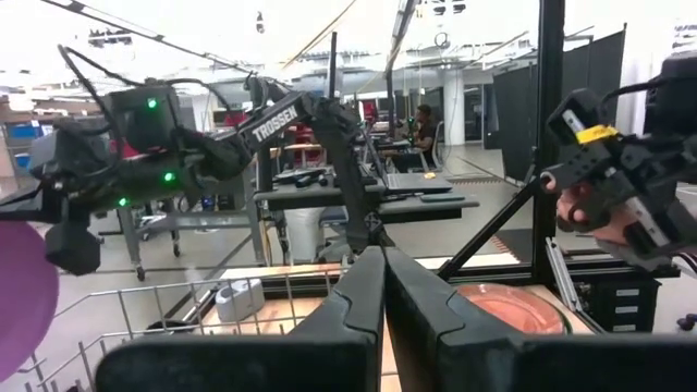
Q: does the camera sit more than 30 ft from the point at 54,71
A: Nope.
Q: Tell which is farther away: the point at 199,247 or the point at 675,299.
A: The point at 199,247.
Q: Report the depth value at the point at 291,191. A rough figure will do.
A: Approximately 4 ft.
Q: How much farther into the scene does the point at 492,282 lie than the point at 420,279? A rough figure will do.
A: Approximately 2 ft.
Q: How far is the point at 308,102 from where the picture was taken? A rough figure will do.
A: Approximately 2 ft.
